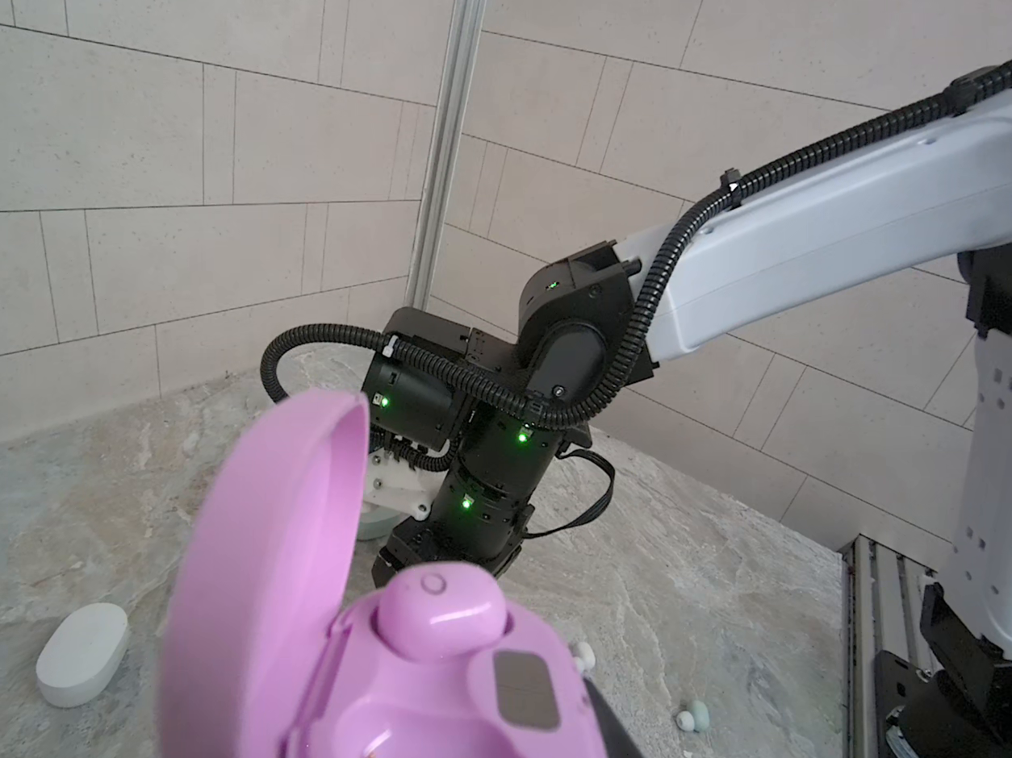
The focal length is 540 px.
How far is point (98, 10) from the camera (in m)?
0.459
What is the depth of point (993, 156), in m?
0.235
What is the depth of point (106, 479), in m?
0.486
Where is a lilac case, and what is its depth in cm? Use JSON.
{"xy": [437, 722], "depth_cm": 7.0}
